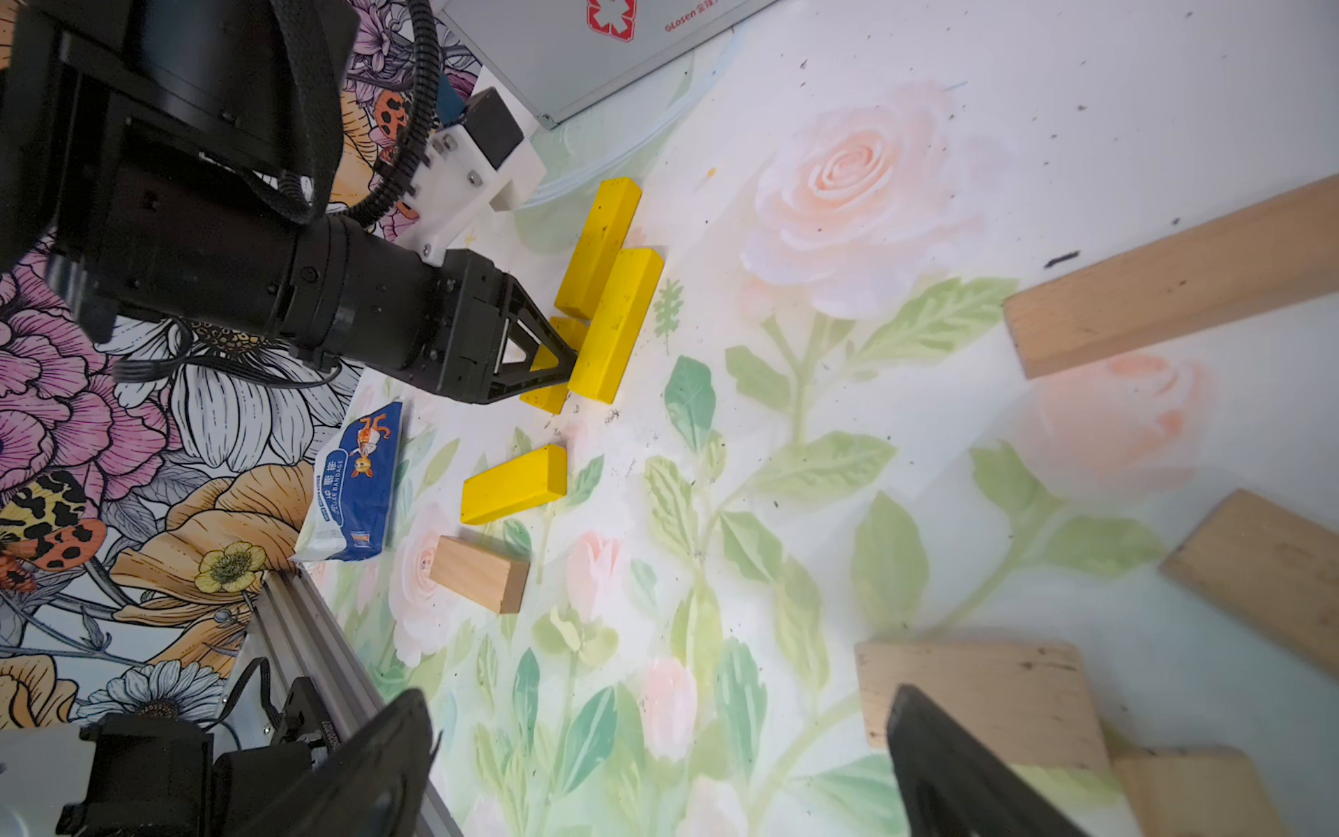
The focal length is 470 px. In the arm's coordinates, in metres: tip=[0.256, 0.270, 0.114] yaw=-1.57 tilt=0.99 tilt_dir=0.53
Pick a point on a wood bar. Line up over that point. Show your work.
Wood bar: pixel (1175, 278)
Where the gripper would land: (836, 665)
Error right in the picture ≈ 0.115 m
Error up in the picture ≈ 0.106 m
Picture right, in the arm's axes = (cos(yaw), sin(yaw)) = (cos(-1.57), sin(-1.57)) = (0.001, -1.000)
Picture up, in the arm's axes = (-sin(yaw), cos(yaw)) = (1.000, 0.001)
Move = error right * picture right + error up * picture up = 0.115 * (0.001, -1.000) + 0.106 * (1.000, 0.001) = (0.106, -0.115) m
New position = tip + move = (0.256, 0.270) + (0.106, -0.115) = (0.362, 0.155) m
Length of the move = sqrt(0.106^2 + (-0.115)^2) = 0.156 m
Already lined up (within 0.02 m)? 0.156 >= 0.02, so no
